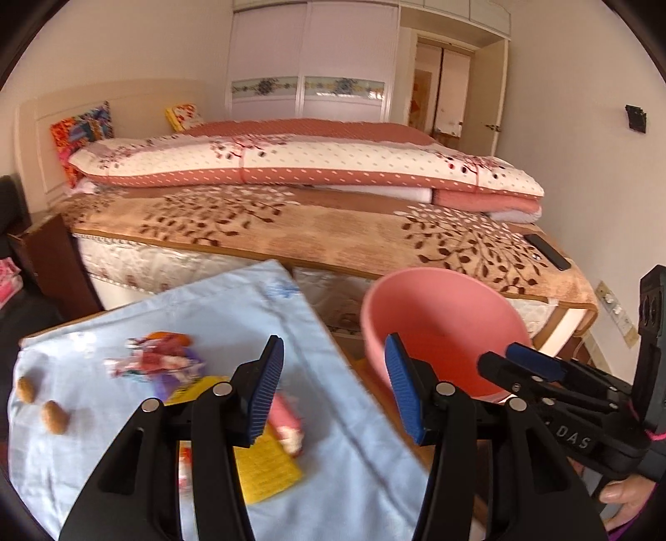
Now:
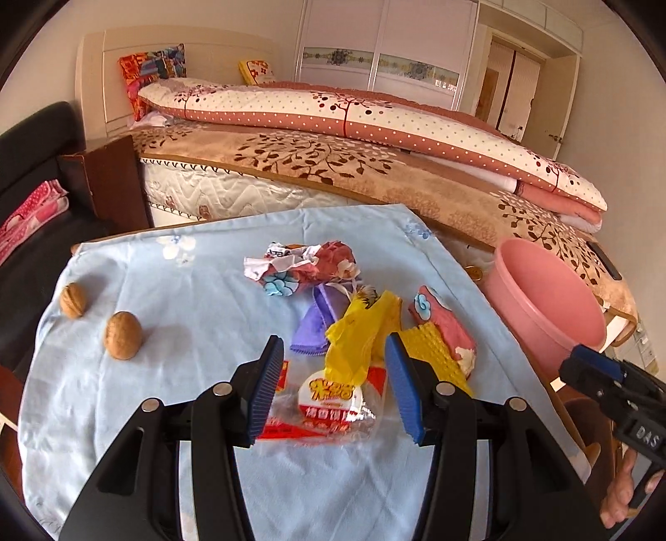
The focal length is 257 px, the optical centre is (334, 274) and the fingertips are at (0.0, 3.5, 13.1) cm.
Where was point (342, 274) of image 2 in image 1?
[170, 367]
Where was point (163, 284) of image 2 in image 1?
[76, 375]
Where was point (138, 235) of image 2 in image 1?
[59, 331]
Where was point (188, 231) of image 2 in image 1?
[90, 325]
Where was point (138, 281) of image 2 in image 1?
[62, 372]
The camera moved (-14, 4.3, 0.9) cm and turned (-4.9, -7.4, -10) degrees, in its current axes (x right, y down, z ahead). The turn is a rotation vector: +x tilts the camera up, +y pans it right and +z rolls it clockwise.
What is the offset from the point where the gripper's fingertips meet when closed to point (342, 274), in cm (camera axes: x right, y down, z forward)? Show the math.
In image 1: (170, 367)
Lens distortion: too large to triangulate
Depth by eye: about 20.2 cm
Right of the camera = (x - centre x) * depth / focal length = (342 - 334) * 20.2 / 257 = 0.6 cm
Down from the camera = (y - centre y) * depth / focal length = (274 - 274) * 20.2 / 257 = 0.0 cm
From the fingertips = (right, down, depth) - fingertips = (0.6, 0.0, 20.2) - (0.0, 3.5, 13.1) = (0.6, -3.5, 7.1) cm
Would closing now pinch that exact spot? no
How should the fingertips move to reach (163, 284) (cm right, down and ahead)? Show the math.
In image 1: (76, 375)
Lens distortion: too large to triangulate
Depth by eye: about 21.2 cm
Right of the camera: about -16.8 cm
Down from the camera: about 1.0 cm
From the fingertips = (right, down, depth) - fingertips = (-16.8, 1.0, 21.2) - (0.0, 3.5, 13.1) = (-16.8, -2.5, 8.1) cm
Would closing now pinch that exact spot? no
